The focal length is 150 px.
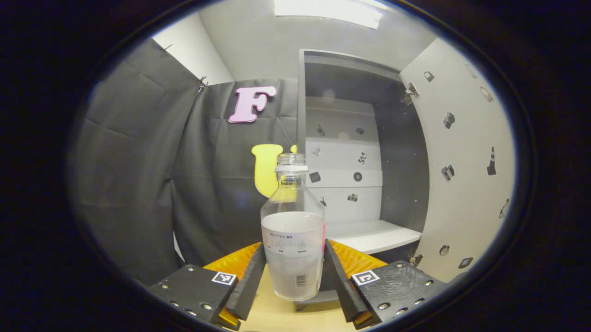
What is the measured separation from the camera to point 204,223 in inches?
29.08

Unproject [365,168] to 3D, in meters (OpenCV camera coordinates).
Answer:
(0.324, 0.004, 0.625)

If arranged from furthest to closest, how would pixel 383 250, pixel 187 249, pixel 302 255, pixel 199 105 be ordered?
pixel 199 105
pixel 187 249
pixel 383 250
pixel 302 255

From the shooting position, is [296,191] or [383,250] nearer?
[296,191]

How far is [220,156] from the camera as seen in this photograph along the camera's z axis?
0.841m

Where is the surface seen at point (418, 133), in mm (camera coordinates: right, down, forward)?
(425, -131, 366)

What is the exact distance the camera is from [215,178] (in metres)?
0.802

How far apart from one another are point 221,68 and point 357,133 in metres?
2.922

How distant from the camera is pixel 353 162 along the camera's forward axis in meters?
0.631

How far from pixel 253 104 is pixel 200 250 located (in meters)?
1.248

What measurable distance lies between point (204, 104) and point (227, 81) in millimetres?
2042

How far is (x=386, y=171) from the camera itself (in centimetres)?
58.1

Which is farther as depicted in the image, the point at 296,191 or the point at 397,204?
the point at 397,204

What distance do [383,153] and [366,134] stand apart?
0.137 metres

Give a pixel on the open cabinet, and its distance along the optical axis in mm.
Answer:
(351, 152), 640 mm

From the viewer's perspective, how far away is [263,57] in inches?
77.36

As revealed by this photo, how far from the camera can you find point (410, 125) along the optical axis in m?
0.401

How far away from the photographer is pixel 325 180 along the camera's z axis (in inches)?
24.27

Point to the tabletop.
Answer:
[277,316]
